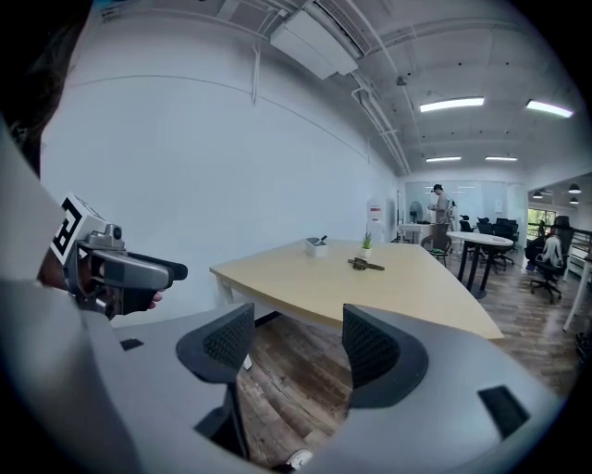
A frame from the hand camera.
- Is the distance from the camera to the clip at (365,265) greater than the distance to pixel (398,229)?
= nope
- What's the 3D distance the clip at (365,265) to pixel (265,121)? [cm]
= 140.6
- Depth of pixel (265,121) from the viewer? [cm]
= 106.5
- what depth is pixel (302,264) at
[cm]
= 65.7
